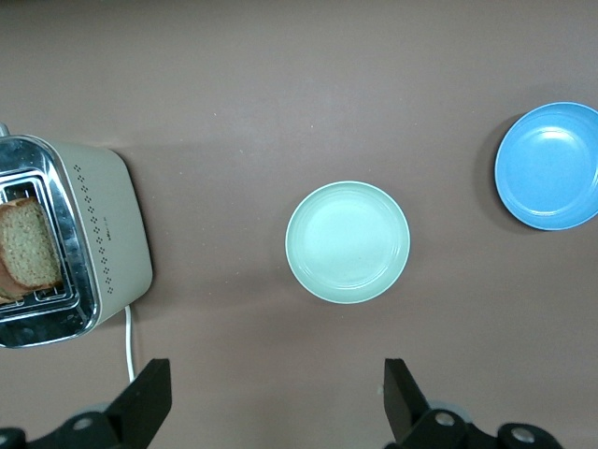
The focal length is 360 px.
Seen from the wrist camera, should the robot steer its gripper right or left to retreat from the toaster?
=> Right.
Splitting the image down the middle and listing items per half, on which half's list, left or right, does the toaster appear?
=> Left.
